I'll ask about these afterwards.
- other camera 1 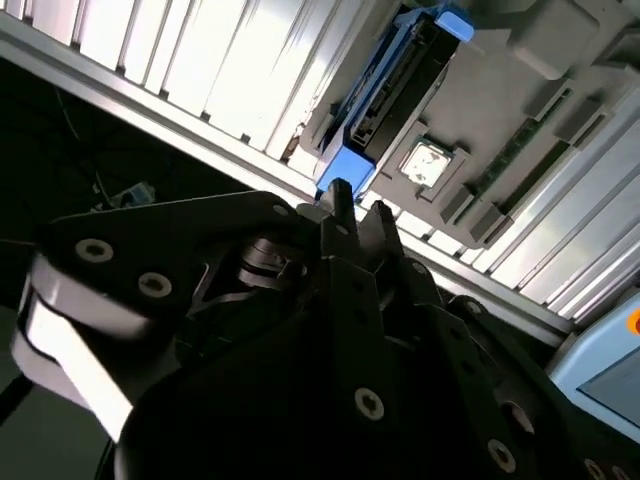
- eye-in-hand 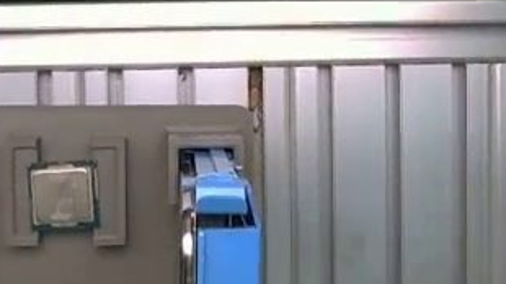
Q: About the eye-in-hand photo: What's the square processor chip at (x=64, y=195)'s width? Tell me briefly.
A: About 3.5 cm, judging by the image.
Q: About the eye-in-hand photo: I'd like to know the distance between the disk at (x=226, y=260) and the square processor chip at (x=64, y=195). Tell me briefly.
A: Looks like 15.8 cm.
